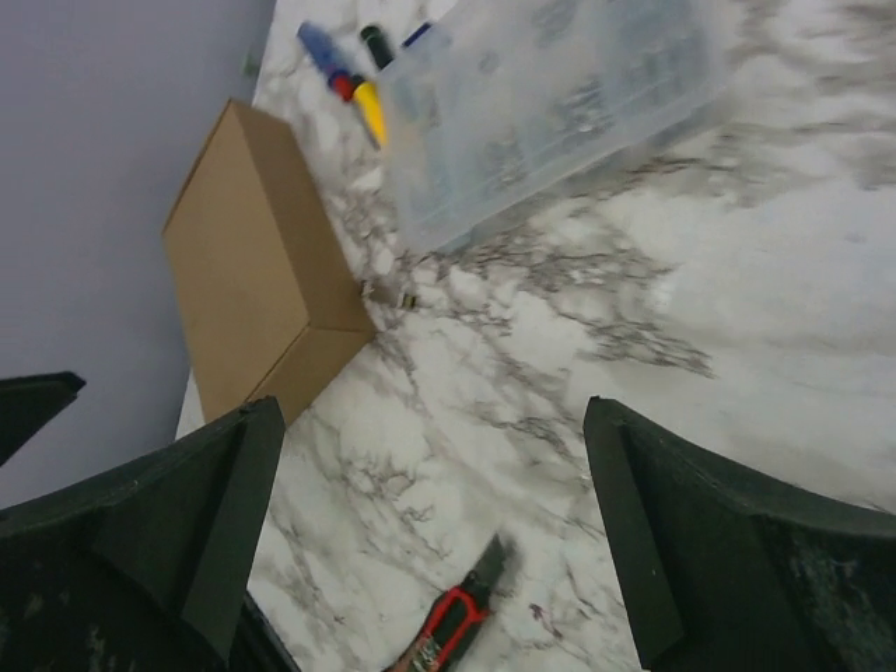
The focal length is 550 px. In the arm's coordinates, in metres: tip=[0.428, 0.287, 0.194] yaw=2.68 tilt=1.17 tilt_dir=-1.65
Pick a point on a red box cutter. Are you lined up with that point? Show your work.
Red box cutter: at (458, 612)
Going straight down, the gripper lands at: (669, 415)
Error right in the picture ≈ -0.136 m
Error up in the picture ≈ -0.119 m
Picture right, in the arm's axes = (cos(yaw), sin(yaw)) = (cos(2.68), sin(2.68)) = (-0.895, 0.445)
Picture up, in the arm's axes = (-sin(yaw), cos(yaw)) = (-0.445, -0.895)
Move = error right × picture right + error up × picture up = -0.136 × (-0.895, 0.445) + (-0.119) × (-0.445, -0.895) = (0.175, 0.046) m
New position = tip + move = (0.428, 0.287) + (0.175, 0.046) = (0.603, 0.333) m
Distance to move = √(0.175² + 0.046²) = 0.181 m
Lined up (within 0.02 m)? 0.181 ≥ 0.02, so no
